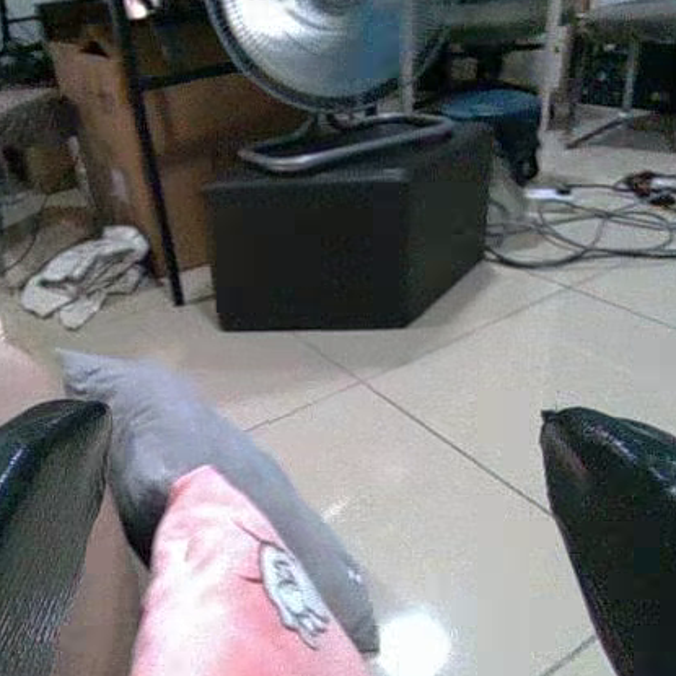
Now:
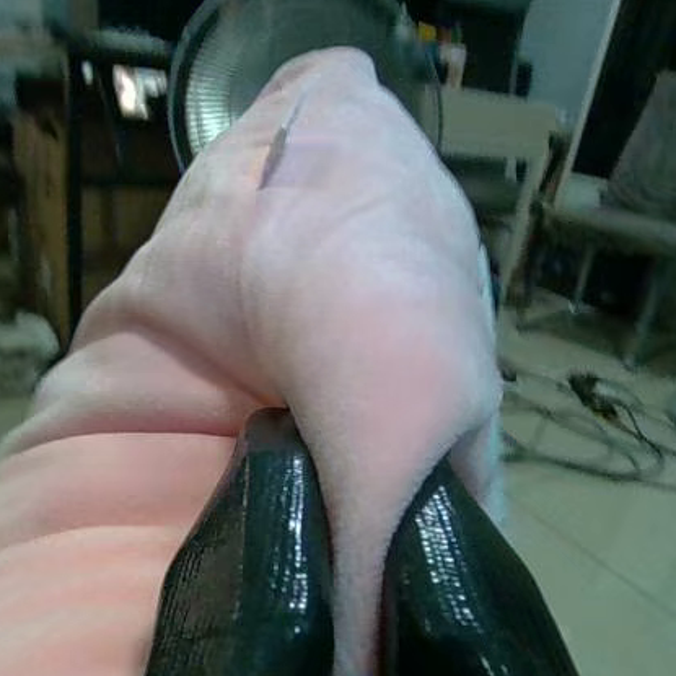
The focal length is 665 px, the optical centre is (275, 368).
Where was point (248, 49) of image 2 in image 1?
out of view
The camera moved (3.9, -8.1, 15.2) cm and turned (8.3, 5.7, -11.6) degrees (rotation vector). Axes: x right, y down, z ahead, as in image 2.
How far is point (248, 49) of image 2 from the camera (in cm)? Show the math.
Same point in image 1: out of view, so can't triangulate
Depth ≈ 93.6 cm
